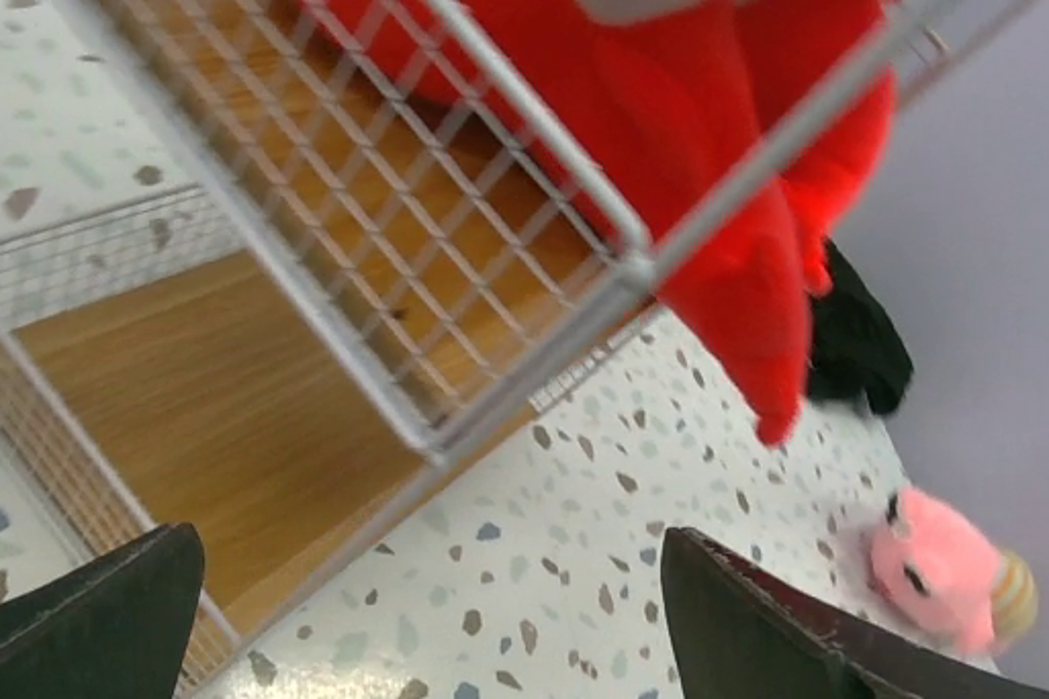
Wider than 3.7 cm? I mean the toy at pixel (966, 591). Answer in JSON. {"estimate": true}
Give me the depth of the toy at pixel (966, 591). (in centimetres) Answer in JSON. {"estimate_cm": 64.2}
